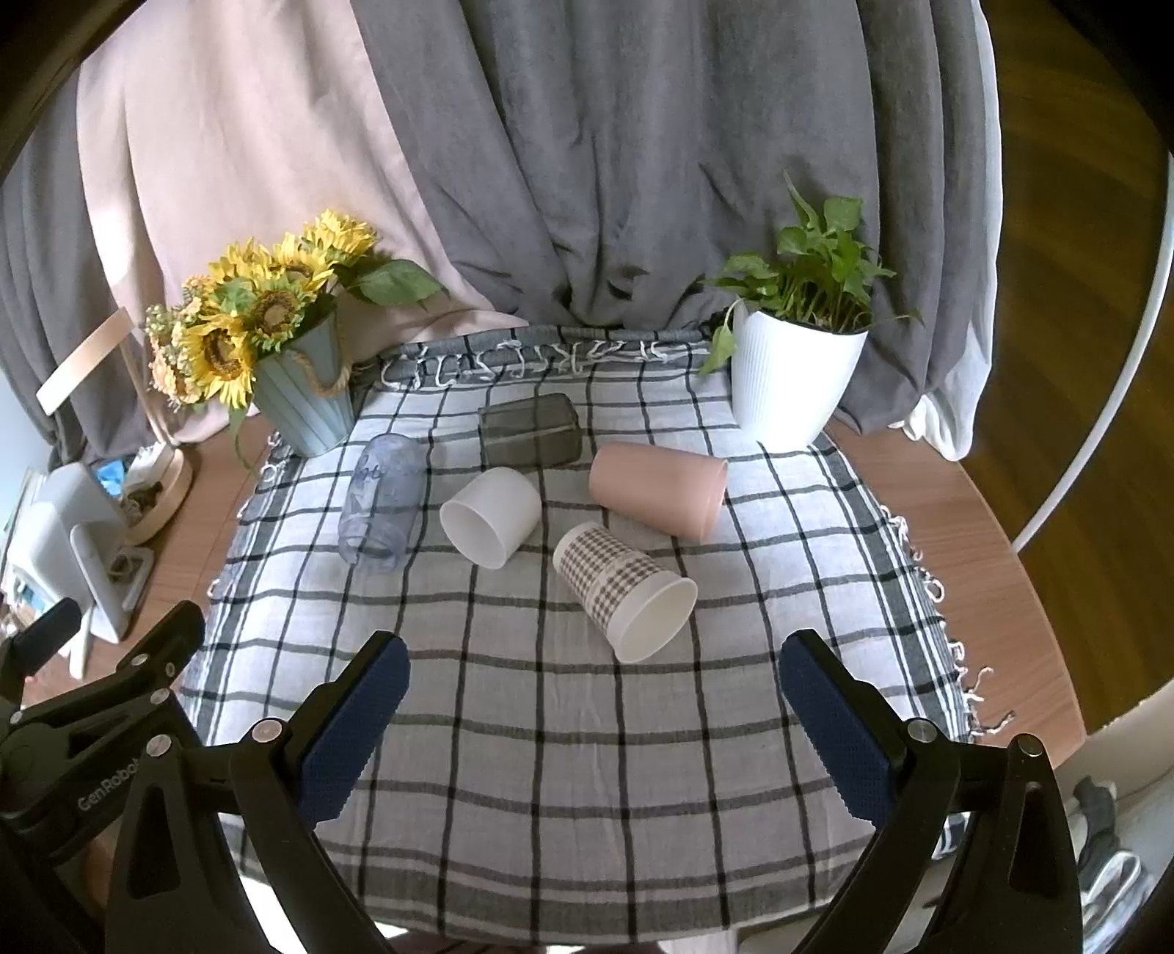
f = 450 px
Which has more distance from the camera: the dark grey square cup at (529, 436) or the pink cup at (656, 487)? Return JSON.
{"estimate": "dark grey square cup"}

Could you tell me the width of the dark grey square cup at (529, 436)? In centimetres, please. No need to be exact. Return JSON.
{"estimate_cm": 9}

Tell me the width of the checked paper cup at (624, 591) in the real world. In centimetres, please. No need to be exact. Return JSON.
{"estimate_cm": 6}

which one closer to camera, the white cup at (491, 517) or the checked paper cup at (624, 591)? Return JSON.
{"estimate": "checked paper cup"}

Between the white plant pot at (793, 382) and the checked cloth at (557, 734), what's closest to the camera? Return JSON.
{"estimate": "checked cloth"}

